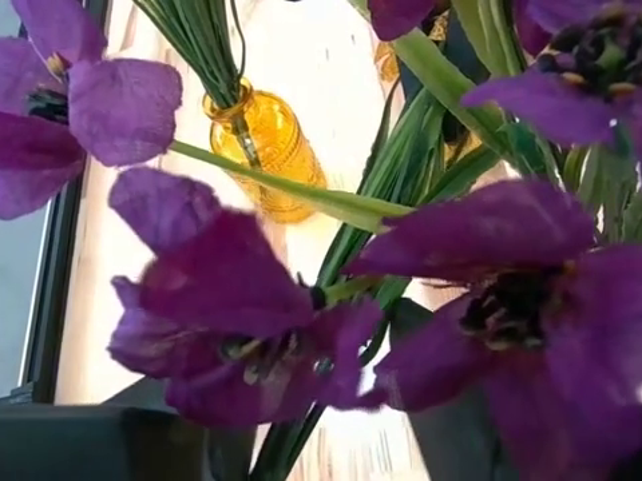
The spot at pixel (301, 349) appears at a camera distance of 7.1cm.
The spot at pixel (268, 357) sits 6.9cm from the camera.
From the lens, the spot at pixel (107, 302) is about 37.4cm away.
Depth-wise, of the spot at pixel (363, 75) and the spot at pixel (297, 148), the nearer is the spot at pixel (297, 148).
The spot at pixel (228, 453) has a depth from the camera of 6.7cm.
